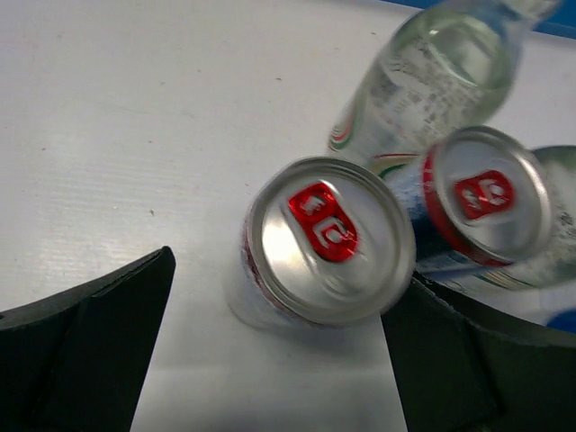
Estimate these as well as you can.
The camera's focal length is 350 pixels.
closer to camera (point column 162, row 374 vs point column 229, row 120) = point column 162, row 374
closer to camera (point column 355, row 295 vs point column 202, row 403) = point column 355, row 295
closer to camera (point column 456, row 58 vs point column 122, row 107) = point column 456, row 58
